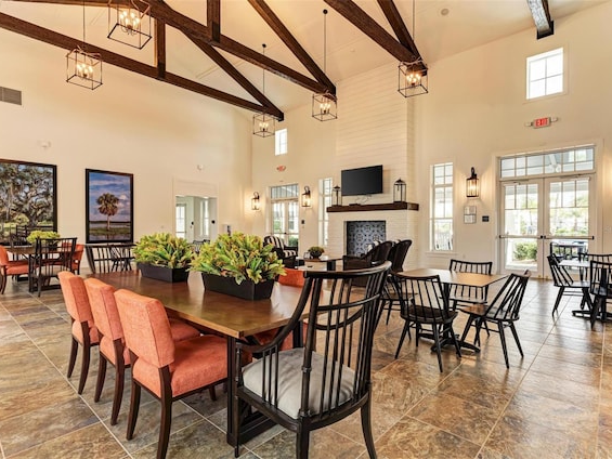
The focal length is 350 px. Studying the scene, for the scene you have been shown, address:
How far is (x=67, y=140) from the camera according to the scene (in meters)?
8.53

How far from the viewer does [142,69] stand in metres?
7.90

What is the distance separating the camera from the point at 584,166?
6.87 metres

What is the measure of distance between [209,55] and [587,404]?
9976mm

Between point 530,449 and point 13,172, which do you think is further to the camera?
point 13,172

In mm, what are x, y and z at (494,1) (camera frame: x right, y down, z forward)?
(3517, -4263, 6633)

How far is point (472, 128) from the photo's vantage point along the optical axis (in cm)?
803

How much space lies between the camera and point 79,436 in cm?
192

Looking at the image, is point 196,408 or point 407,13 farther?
point 407,13

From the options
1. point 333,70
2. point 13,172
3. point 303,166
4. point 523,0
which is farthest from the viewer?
point 303,166

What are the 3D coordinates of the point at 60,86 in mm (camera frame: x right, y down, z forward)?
(-6011, -3506, 8379)

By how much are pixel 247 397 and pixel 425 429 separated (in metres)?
1.14

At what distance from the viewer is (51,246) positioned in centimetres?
577

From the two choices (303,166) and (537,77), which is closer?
(537,77)

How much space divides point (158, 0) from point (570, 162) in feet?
27.0

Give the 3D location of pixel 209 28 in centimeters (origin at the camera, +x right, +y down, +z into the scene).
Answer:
(-177, -369, 637)

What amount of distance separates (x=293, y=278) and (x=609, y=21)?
7.91 meters

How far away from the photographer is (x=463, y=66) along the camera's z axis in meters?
8.07

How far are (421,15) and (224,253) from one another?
734 cm

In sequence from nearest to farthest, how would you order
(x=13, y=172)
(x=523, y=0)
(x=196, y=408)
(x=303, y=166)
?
(x=196, y=408) < (x=523, y=0) < (x=13, y=172) < (x=303, y=166)

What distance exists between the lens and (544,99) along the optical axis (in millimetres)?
7172

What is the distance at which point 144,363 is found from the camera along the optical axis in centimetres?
177

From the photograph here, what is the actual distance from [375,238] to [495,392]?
267 inches
